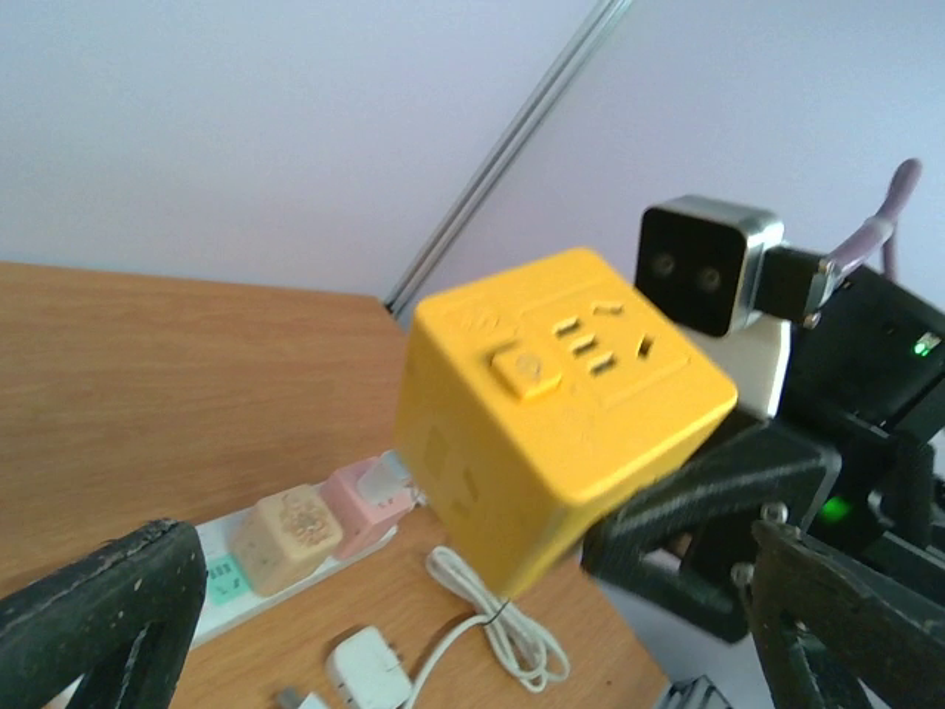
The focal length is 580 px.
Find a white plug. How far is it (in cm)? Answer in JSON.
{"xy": [365, 671], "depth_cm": 45.7}
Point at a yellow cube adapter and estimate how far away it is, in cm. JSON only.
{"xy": [552, 395], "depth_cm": 12.3}
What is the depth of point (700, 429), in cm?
12.7
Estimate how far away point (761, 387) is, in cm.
19.3
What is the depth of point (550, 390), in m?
0.123
